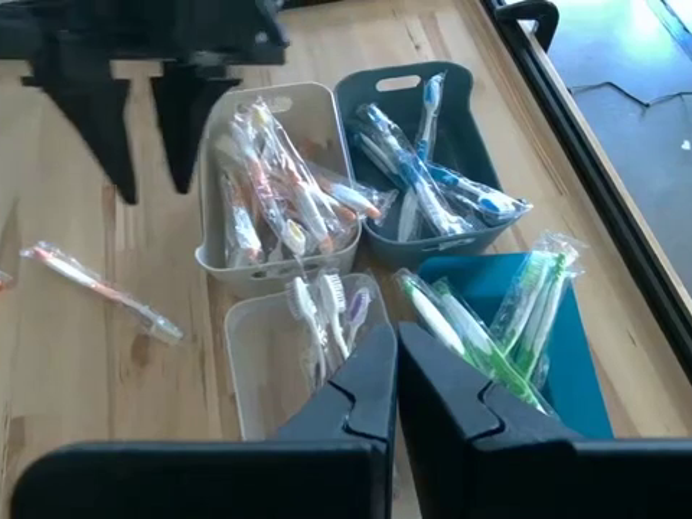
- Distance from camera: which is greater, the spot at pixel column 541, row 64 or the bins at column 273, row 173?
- the spot at pixel column 541, row 64
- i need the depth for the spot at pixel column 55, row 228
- 48.6cm
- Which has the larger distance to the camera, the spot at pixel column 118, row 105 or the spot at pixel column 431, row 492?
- the spot at pixel column 118, row 105
